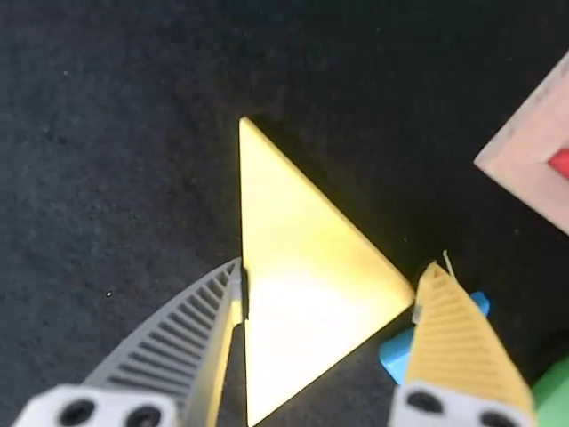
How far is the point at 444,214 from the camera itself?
9.8 centimetres

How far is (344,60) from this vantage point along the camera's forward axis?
86 mm

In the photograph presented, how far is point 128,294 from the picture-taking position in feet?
0.357

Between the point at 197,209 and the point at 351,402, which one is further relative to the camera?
the point at 351,402

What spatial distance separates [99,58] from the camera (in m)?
0.087

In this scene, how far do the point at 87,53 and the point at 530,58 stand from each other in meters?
0.094

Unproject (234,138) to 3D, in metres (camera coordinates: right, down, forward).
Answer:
(-0.009, -0.016, 0.093)

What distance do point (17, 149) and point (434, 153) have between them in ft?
0.317

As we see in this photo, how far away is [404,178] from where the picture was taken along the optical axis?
9.5 centimetres

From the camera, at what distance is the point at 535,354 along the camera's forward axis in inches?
4.42

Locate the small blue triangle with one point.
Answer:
[396, 355]

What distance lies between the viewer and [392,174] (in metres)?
0.095

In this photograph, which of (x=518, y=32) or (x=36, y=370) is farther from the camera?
(x=36, y=370)

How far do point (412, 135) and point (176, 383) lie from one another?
73 millimetres

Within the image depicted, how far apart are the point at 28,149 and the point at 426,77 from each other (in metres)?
0.092

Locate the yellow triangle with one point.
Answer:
(302,294)

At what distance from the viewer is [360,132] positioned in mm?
92

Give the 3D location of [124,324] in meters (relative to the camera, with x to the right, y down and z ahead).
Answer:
(-0.042, 0.032, 0.113)
